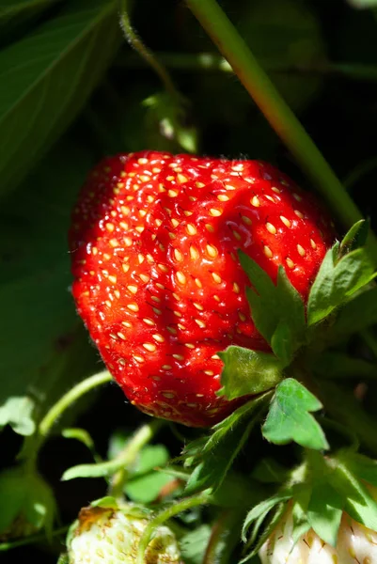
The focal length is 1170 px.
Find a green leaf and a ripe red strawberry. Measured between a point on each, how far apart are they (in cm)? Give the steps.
Green leaf: at (275, 309), depth ≈ 14.8 cm
Ripe red strawberry: at (183, 269), depth ≈ 15.3 cm
Offset across the image ≈ 1.3 cm
Depth offset = 15.3 - 14.8 = 0.5 cm
Total distance = √(offset across the image² + depth offset²) = √(1.3² + 0.5²) = 1.4 cm
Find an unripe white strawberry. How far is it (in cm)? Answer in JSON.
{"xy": [117, 539], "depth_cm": 15.7}
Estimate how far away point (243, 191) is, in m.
0.16
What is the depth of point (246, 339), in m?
0.15
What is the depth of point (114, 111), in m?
0.19
